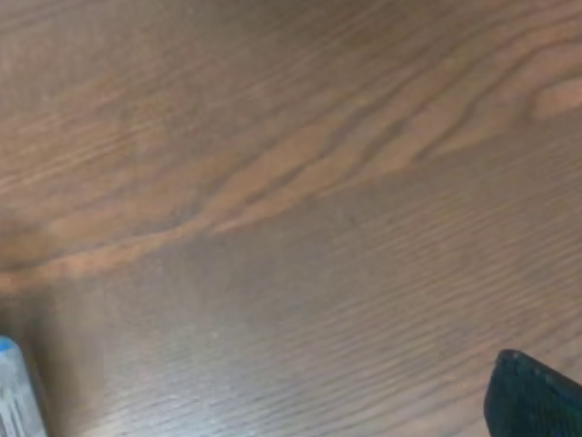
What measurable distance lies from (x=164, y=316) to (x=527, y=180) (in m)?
0.25

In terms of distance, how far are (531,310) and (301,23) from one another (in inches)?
9.19

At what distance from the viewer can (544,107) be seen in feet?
1.24

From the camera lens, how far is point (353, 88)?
0.38 m

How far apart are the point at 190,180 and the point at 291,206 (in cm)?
6.9

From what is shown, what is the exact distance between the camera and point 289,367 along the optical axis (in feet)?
1.19

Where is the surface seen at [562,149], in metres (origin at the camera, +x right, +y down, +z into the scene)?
(0.167, -0.044, 0.375)

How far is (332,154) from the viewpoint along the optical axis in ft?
1.23

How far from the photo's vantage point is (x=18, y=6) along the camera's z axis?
382mm

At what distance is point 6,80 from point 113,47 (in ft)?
0.27

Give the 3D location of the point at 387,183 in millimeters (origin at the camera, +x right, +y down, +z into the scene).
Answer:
(60, -23, 372)

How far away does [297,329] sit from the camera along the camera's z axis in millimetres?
365

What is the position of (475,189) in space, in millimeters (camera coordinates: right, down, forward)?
(114, -19, 373)

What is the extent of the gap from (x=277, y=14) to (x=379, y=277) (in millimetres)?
189

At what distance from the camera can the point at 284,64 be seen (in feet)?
1.24

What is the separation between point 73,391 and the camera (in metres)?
0.36

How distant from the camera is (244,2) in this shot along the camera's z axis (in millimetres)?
383

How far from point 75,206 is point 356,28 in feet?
0.74
